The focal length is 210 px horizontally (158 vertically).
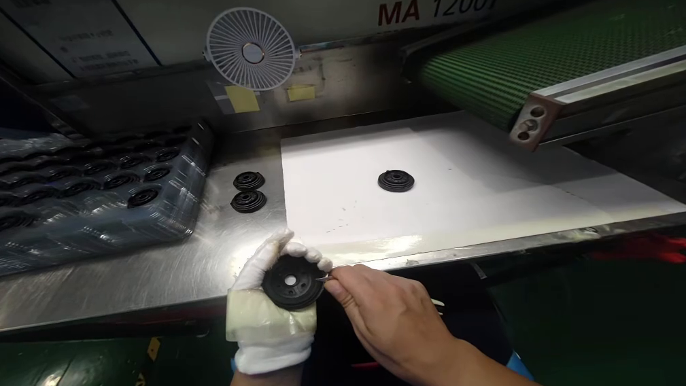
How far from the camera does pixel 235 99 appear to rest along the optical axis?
51.7cm

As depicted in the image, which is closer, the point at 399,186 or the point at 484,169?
the point at 399,186

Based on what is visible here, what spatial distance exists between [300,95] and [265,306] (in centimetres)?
60.8

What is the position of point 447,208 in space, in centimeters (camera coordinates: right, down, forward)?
(16.2, 3.2, 35.8)

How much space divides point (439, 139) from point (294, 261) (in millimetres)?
479

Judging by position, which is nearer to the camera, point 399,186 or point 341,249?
point 341,249

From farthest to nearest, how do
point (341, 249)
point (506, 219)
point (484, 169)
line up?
point (484, 169) > point (506, 219) > point (341, 249)

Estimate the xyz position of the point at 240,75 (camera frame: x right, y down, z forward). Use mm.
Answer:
(-190, -288, 364)

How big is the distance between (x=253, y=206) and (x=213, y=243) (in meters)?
0.10

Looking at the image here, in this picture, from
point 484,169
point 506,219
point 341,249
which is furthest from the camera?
point 484,169

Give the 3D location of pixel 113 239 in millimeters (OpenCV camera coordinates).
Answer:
(-355, 96, 293)

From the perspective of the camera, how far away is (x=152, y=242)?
31.6cm

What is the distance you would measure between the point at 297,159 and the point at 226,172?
174 millimetres

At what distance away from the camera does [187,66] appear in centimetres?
48.0

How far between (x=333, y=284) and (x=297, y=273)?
42mm

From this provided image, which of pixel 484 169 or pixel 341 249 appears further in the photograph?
pixel 484 169

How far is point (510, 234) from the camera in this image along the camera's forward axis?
32.8 centimetres

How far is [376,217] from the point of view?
0.35m

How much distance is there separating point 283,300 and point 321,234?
0.451 feet

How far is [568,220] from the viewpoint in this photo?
0.34 m

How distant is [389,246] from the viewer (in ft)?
1.03

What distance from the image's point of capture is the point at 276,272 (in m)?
0.22

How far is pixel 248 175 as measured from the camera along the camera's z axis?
0.42 m
